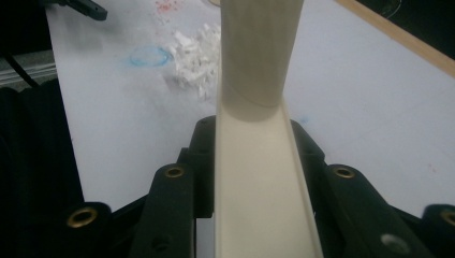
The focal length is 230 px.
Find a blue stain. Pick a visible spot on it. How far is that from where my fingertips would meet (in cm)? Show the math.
Where the fingertips would meet: at (245, 142), depth ≈ 11.2 cm
Blue stain: at (150, 56), depth ≈ 30.3 cm
Ahead = object depth - fingertip depth = 30.3 - 11.2 = 19.1 cm
Right of the fingertips ≈ -10.8 cm
Down from the fingertips ≈ -10.1 cm
Total distance = √(ahead² + right² + down²) = √(19.1² + (-10.8)² + (-10.1)²) = 24.2 cm
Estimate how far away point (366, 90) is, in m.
0.306
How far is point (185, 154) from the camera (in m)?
0.084
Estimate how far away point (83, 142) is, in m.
0.219
